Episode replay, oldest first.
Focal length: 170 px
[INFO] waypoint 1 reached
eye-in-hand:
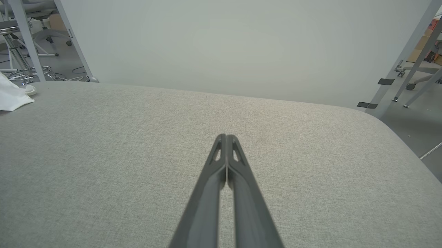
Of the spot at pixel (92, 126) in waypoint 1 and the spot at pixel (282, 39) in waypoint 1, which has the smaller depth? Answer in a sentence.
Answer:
The spot at pixel (92, 126) in waypoint 1 is closer.
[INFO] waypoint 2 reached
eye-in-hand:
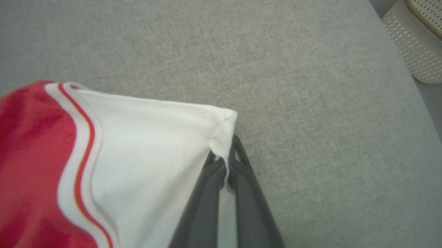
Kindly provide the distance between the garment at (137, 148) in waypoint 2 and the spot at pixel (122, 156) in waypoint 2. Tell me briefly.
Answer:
About 1.1 cm, straight-line.
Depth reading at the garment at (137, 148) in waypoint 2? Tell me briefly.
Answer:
Roughly 11.1 cm from the viewpoint.
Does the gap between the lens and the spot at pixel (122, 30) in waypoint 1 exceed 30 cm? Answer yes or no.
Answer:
yes
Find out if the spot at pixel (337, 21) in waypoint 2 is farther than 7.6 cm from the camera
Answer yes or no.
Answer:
yes
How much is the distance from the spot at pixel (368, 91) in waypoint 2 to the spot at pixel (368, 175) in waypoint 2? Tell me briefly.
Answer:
Looks like 5.9 cm.
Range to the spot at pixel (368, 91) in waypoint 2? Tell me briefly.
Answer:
11.8 cm from the camera.
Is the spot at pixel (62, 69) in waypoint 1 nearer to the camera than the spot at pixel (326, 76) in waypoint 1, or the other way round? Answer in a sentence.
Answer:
The closer one is the spot at pixel (326, 76) in waypoint 1.
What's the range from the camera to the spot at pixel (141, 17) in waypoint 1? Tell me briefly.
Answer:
Estimated at 57.2 cm.
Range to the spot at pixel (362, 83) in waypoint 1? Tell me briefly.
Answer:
Around 55.4 cm.
